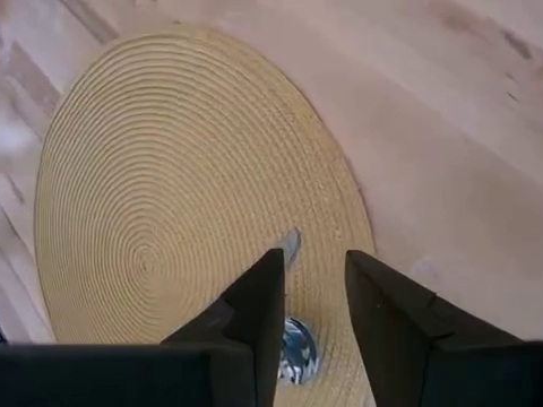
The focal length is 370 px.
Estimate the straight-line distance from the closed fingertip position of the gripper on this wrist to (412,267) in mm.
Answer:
100

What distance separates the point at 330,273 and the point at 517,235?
0.096m

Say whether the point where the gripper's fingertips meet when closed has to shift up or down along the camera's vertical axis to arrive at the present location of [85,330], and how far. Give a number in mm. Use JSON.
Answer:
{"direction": "down", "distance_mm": 104}

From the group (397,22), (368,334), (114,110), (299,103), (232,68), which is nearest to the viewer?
(368,334)

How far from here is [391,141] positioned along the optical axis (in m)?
0.190

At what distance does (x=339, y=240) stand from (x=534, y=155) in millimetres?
102

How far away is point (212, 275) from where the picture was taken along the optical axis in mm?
264

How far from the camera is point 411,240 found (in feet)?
0.618

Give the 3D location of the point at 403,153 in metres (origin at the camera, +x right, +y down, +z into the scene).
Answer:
(0.068, -0.026, 0.187)

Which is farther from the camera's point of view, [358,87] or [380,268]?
[358,87]

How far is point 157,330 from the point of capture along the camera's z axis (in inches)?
11.88

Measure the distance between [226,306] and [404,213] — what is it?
0.142 m

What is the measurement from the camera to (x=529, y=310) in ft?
0.530

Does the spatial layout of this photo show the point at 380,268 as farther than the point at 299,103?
No

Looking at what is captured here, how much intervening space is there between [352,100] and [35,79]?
34.0 centimetres

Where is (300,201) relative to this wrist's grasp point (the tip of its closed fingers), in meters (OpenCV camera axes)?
(0.003, -0.020, 0.113)

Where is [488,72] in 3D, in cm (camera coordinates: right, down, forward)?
(9.9, -6.0, 16.4)

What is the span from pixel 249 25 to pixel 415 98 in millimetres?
116

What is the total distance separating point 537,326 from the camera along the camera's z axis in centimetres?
16.0

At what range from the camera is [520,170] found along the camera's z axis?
16.0cm

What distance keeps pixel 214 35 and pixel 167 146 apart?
8.6 cm

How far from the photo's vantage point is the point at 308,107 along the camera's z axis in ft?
0.703

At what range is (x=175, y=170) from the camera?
0.909 feet

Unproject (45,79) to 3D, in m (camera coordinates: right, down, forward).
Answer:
(-0.221, -0.121, 0.368)

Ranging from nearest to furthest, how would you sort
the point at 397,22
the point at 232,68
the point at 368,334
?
the point at 368,334 < the point at 397,22 < the point at 232,68

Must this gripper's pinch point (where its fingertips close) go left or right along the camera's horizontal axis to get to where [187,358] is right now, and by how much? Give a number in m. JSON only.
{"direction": "left", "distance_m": 0.022}

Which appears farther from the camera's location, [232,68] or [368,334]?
[232,68]
